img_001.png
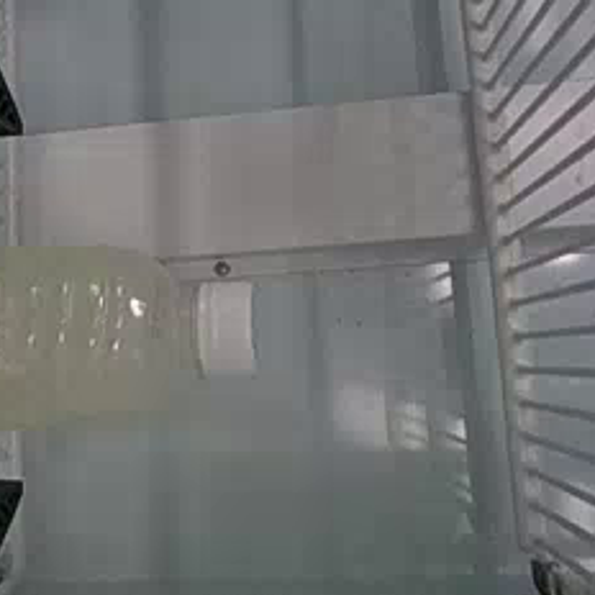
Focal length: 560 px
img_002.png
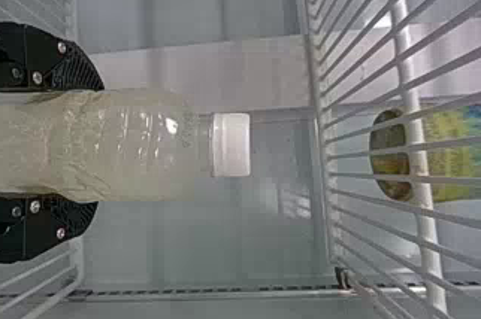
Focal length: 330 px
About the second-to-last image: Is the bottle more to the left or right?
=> left
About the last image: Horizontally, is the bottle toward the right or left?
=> left
